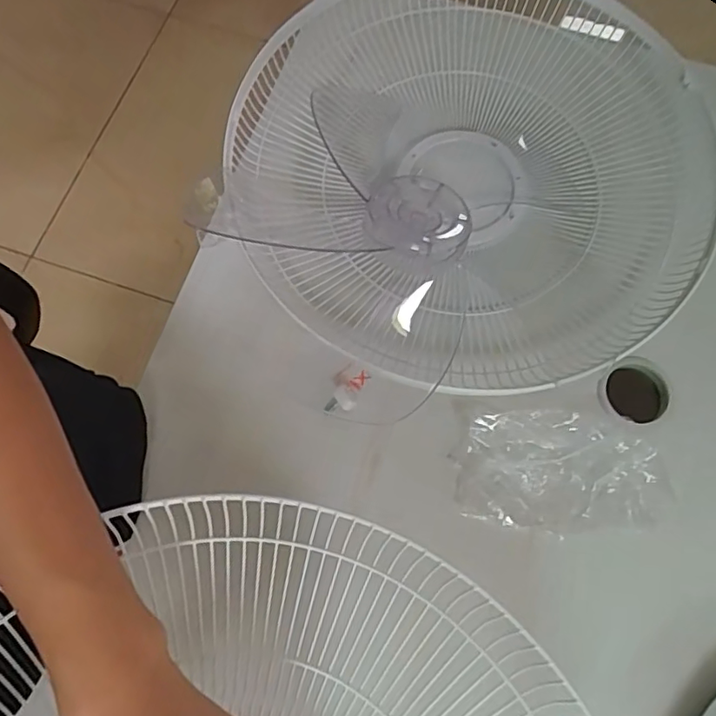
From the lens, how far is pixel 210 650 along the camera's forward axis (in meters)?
0.356

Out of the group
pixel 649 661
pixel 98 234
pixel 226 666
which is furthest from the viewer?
pixel 98 234

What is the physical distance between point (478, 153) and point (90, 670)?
21.21 inches

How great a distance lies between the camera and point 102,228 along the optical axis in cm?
165.2

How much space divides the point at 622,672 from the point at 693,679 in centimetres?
5.5

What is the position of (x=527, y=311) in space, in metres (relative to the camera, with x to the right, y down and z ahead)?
(0.159, -0.044, 0.545)

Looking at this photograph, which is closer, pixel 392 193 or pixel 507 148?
pixel 392 193

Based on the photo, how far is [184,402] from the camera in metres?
0.563

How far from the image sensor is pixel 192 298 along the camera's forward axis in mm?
538

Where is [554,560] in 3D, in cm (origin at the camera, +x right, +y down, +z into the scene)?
(16.6, 17.0, 49.4)

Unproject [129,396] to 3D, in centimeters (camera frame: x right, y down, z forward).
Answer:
(-19.9, 3.3, 50.7)

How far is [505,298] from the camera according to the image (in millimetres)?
565

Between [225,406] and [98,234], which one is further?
[98,234]

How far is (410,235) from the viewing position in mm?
465

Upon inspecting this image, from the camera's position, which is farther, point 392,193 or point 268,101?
point 268,101

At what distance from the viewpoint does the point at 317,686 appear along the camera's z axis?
0.345m

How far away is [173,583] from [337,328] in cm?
26.5

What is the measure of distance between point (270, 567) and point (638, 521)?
1.080 ft

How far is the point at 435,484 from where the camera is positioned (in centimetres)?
51.6

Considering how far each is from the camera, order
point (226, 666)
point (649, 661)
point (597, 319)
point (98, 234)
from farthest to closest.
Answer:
point (98, 234) > point (597, 319) > point (649, 661) > point (226, 666)

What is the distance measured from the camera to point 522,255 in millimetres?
571

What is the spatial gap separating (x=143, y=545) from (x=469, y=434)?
278 millimetres

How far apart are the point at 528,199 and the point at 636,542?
1.102 ft
